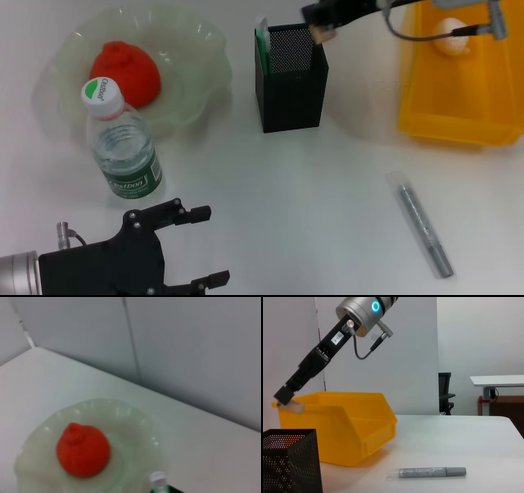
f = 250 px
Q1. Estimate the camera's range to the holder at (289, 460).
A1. ~28.0 centimetres

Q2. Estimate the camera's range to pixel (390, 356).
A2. ~82.2 centimetres

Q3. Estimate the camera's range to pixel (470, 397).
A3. ~265.0 centimetres

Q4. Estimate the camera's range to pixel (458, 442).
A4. ~56.1 centimetres

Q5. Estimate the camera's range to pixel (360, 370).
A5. ~85.4 centimetres

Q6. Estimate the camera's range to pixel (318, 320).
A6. ~84.5 centimetres

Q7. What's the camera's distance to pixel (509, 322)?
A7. ~244.2 centimetres

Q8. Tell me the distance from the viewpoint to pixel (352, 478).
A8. ~42.5 centimetres

